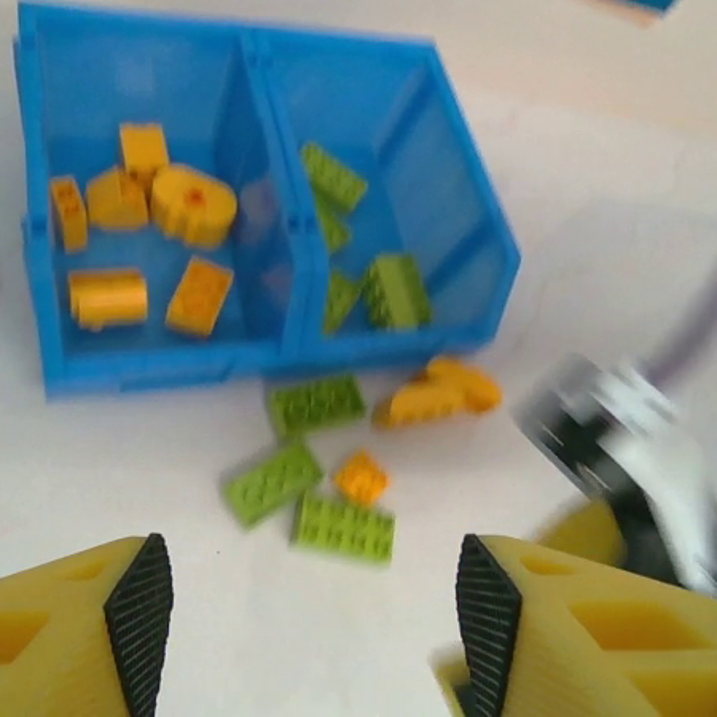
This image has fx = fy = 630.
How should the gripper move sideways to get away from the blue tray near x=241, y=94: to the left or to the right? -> right
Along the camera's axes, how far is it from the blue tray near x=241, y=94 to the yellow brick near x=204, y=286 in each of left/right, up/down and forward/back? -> left 1.0 inches, down 5.3 inches and forward 0.1 inches
